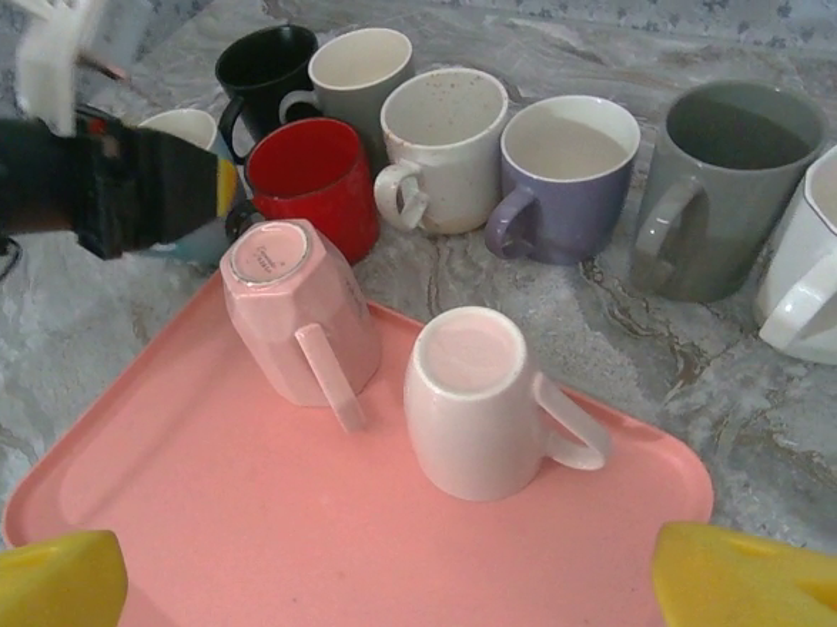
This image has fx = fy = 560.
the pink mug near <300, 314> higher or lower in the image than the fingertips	higher
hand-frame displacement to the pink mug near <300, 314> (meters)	0.046 to the left, 0.045 down, 0.216 forward
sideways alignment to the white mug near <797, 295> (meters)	0.191 to the right
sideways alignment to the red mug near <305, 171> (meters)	0.061 to the left
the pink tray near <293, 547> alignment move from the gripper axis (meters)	0.054 to the left, 0.179 down
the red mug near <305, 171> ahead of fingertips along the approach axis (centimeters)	39.0
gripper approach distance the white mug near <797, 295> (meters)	0.169
